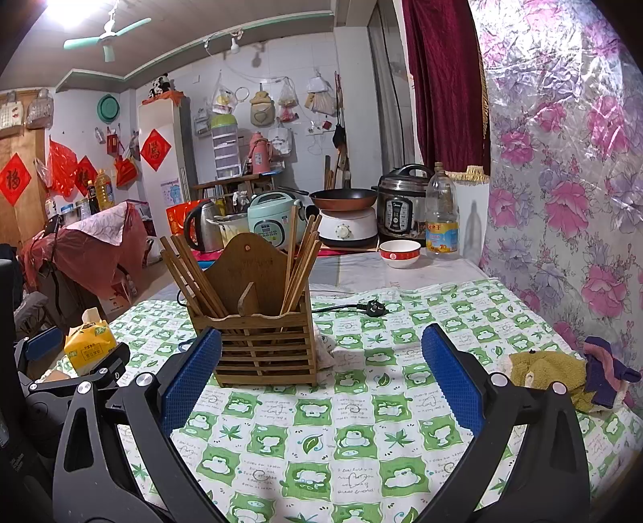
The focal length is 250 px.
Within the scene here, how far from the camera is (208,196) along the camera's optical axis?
2.088 metres

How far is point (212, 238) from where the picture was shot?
1014 millimetres

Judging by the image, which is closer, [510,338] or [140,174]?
[510,338]

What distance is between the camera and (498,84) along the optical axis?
1.205ft

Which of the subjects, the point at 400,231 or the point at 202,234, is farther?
the point at 202,234

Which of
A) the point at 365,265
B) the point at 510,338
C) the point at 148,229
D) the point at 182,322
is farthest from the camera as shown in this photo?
the point at 148,229

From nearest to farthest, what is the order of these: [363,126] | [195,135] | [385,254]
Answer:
[385,254] → [363,126] → [195,135]

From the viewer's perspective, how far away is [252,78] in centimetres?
194.5

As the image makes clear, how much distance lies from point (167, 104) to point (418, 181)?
2.406 m

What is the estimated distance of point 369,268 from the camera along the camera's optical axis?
2.310ft

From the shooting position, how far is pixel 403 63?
1748 mm

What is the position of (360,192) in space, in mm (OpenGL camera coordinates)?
(155, 264, -965)

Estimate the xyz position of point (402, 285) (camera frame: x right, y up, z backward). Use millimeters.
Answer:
(193, -66, -570)

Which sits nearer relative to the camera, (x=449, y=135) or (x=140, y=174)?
(x=449, y=135)

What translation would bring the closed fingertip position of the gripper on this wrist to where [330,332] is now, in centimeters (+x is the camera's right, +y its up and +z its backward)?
(1.3, -9.2, -28.3)

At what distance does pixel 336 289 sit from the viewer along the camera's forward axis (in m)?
0.604

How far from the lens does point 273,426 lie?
23.2 centimetres

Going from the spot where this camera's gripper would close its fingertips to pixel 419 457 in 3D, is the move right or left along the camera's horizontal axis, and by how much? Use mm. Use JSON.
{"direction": "right", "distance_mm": 94}

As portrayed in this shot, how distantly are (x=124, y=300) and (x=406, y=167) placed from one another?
2123 mm

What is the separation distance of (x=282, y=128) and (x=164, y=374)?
2406 millimetres

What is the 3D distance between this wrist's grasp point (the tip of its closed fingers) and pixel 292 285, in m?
0.160

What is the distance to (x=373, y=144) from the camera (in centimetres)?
204.1

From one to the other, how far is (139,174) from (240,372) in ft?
9.954

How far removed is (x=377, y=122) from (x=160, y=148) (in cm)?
211.3

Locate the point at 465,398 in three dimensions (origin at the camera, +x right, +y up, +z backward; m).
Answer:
(0.046, -0.045, -0.061)

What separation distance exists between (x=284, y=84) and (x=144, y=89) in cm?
183.3

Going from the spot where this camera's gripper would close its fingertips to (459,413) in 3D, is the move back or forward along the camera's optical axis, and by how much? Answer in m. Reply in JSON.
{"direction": "back", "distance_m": 0.068}
